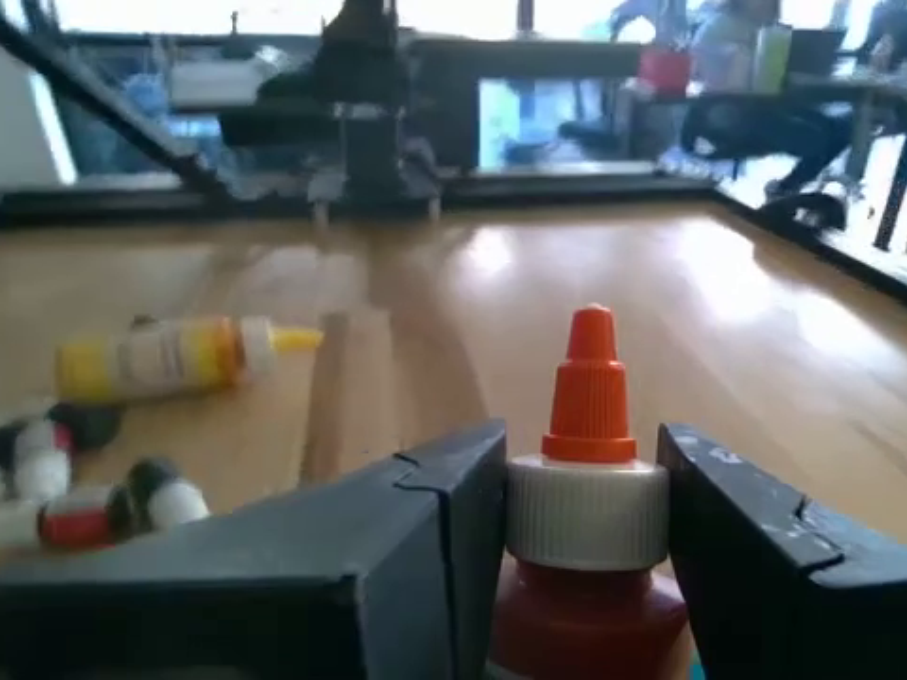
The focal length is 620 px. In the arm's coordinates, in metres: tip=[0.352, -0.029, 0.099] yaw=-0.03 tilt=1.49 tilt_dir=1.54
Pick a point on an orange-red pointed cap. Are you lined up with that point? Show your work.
Orange-red pointed cap: at (590, 405)
Going straight down, the gripper lands at: (591, 446)
Error right in the picture ≈ -0.002 m
Error up in the picture ≈ -0.007 m (measured in the arm's xy plane; from this camera angle, the point appears above the landing spot)
Picture right, in the arm's axes = (cos(yaw), sin(yaw)) = (cos(-0.03), sin(-0.03)) = (1.000, -0.030)
Picture up, in the arm's axes = (-sin(yaw), cos(yaw)) = (0.030, 1.000)
Move = error right × picture right + error up × picture up = -0.002 × (1.000, -0.030) + (-0.007) × (0.030, 1.000) = (-0.002, -0.007) m
New position = tip + move = (0.352, -0.029) + (-0.002, -0.007) = (0.350, -0.036) m
Distance to move = √((-0.002)² + (-0.007)²) = 0.007 m
Lined up (within 0.02 m)? 0.007 < 0.02, so yes
